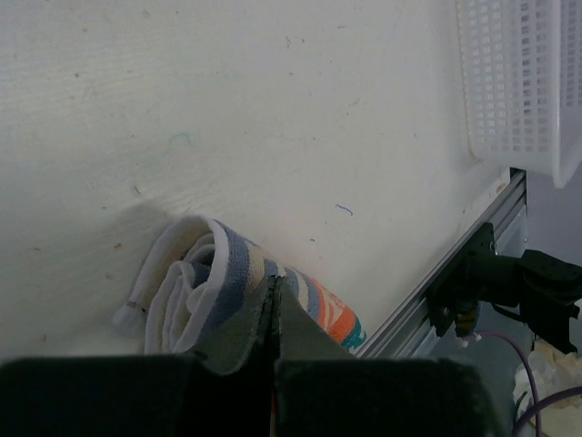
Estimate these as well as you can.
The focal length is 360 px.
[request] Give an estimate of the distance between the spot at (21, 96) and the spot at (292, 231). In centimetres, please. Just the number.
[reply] 16.9
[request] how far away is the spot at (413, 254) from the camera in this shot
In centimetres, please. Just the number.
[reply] 38.9
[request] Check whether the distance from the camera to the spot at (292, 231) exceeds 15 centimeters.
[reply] yes
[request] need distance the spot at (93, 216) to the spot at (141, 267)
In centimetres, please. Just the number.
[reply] 3.5
